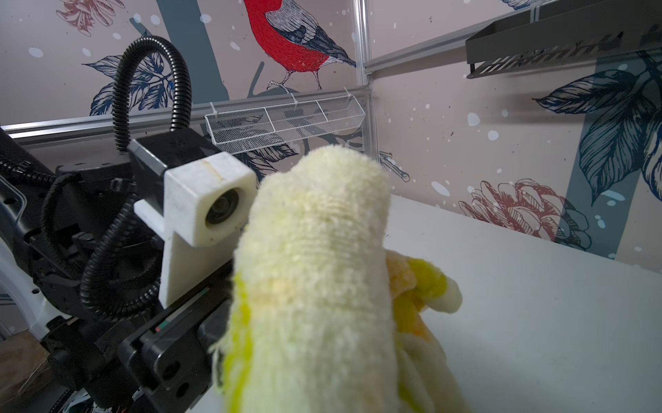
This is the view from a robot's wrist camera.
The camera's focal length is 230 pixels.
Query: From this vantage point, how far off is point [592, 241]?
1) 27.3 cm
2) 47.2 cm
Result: 2
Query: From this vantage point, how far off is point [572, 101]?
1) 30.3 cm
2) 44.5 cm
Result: 2
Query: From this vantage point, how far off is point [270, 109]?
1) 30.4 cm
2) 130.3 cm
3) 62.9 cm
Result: 3
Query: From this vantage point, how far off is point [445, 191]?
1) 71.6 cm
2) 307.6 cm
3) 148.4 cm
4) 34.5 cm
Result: 1
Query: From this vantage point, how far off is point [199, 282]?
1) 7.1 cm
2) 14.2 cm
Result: 2
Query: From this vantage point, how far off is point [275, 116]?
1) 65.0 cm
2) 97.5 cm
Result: 1
